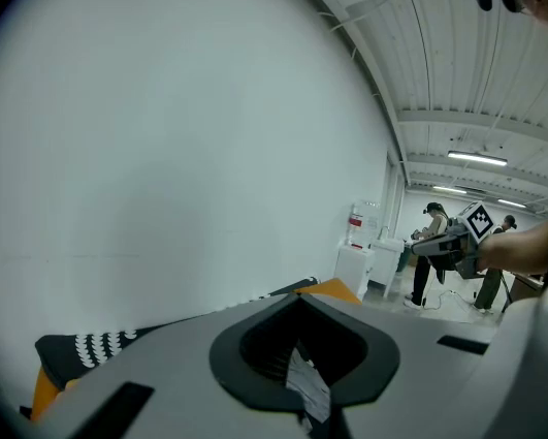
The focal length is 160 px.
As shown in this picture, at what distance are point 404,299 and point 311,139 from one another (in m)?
2.511

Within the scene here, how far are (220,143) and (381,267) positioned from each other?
2355 mm

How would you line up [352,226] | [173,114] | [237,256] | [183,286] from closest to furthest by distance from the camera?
[173,114], [183,286], [237,256], [352,226]

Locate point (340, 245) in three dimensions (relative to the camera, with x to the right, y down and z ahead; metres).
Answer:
(0.594, 0.240, 1.323)

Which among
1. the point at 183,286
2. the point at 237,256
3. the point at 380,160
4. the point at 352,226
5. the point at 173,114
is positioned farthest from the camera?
the point at 380,160

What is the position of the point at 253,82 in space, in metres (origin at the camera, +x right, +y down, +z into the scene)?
(-0.106, -0.582, 0.536)

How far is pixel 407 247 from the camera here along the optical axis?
2.315m

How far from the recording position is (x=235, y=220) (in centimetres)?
64.0

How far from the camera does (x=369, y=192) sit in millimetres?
1657

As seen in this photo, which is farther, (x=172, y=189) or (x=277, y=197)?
(x=277, y=197)

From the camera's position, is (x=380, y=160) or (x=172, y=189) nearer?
(x=172, y=189)

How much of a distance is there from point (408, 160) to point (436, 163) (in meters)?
0.665

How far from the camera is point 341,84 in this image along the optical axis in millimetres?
924

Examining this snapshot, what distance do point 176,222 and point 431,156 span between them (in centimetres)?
447.8

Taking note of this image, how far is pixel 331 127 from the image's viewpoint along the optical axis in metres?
0.939

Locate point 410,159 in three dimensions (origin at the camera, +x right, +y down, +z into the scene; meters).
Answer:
(3.156, -1.416, 2.691)

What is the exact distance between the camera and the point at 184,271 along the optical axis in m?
0.536

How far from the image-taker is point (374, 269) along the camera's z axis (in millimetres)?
1918

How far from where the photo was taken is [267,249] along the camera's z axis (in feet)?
2.555

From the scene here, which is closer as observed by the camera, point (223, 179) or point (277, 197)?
point (223, 179)

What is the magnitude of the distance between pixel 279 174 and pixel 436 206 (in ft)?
7.658

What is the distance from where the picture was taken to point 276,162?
71.1 centimetres

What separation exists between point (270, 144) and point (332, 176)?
1.899 ft
